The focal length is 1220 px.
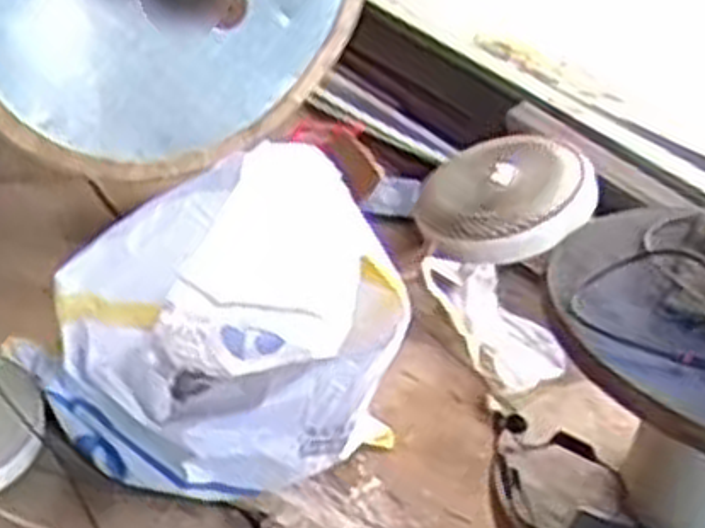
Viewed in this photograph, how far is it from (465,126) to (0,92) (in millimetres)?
836

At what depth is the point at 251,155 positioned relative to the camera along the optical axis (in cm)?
134.5

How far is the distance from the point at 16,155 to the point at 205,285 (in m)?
0.420

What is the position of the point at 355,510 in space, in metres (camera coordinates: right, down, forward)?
(0.003, 0.274, 1.356)

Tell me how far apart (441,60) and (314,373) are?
1060 millimetres

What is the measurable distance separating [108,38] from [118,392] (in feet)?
1.934

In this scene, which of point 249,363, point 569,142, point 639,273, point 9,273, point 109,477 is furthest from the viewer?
point 569,142

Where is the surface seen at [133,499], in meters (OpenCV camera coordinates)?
(-0.237, 0.257, 1.303)

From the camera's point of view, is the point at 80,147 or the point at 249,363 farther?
the point at 80,147

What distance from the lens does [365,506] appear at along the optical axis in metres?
1.363

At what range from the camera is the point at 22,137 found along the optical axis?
1.680 m

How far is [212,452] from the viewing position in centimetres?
128.3

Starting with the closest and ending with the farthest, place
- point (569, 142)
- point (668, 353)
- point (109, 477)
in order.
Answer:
point (668, 353) < point (109, 477) < point (569, 142)

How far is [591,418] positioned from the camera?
3.763 ft

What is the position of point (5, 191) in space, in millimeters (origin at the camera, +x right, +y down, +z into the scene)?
(-496, -105, 1720)

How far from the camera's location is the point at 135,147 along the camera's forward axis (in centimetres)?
181.6

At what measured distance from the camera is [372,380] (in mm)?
1319

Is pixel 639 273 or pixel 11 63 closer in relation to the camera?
pixel 639 273

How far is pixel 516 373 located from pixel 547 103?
1.960ft

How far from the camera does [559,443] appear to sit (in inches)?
43.14

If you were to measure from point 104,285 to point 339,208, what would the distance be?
1.041 ft

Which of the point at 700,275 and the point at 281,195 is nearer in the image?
the point at 700,275

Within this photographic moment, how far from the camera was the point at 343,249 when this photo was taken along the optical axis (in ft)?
4.540
